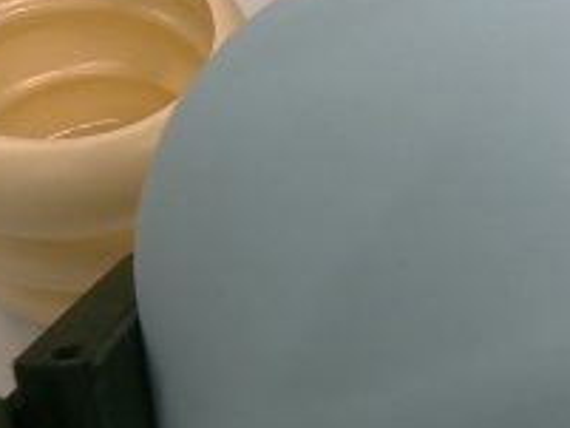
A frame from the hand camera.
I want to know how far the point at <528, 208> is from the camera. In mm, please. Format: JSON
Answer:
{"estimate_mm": 58}
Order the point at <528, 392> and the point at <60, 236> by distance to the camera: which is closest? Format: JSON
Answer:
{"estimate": "point at <528, 392>"}
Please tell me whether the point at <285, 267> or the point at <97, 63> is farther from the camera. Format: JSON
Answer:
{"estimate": "point at <97, 63>"}
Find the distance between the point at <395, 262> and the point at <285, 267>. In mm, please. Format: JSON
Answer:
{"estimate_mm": 12}
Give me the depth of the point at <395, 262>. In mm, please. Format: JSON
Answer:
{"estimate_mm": 62}
